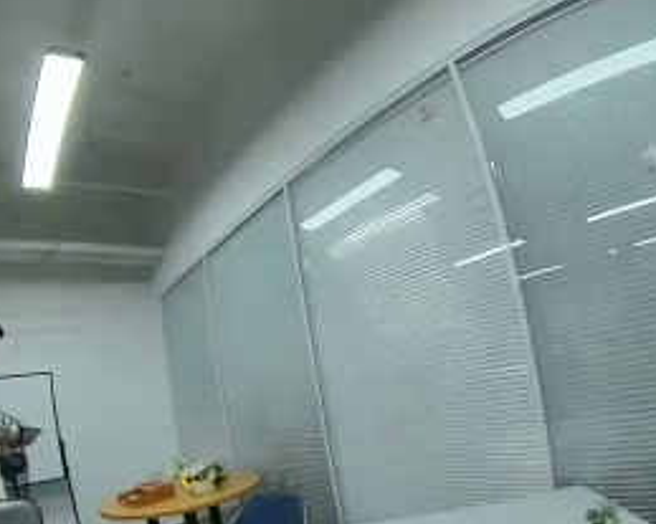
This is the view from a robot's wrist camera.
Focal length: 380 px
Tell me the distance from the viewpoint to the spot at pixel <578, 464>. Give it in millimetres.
~1014 millimetres
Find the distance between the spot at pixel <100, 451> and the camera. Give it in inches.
~130.5 inches
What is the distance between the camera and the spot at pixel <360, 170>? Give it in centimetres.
~198.3 centimetres
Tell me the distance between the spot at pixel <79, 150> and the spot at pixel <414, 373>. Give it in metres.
~3.965 metres
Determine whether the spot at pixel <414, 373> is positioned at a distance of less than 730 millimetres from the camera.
No
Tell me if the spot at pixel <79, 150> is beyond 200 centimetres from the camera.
Yes
